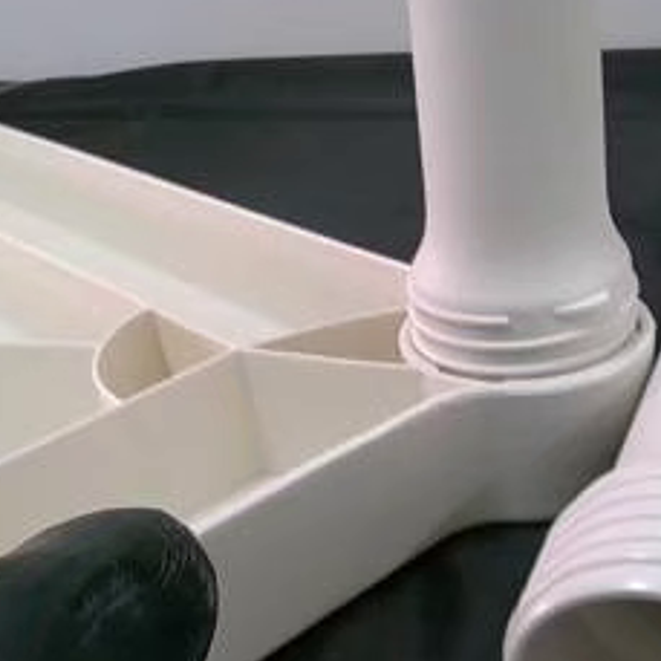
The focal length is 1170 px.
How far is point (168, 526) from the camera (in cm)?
9.9
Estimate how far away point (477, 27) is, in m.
0.208
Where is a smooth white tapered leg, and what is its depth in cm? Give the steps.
Position in the image: (526, 284)
Endpoints: (414, 54), (599, 49)
Span in the image = √((599 − 414)² + (54 − 49)²) = 185 px
True span ≈ 3.5 cm
Depth = focal length × true span ÷ span in the image = 1170 × 3.5 ÷ 185 = 22.1 cm
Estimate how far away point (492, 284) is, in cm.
22.8
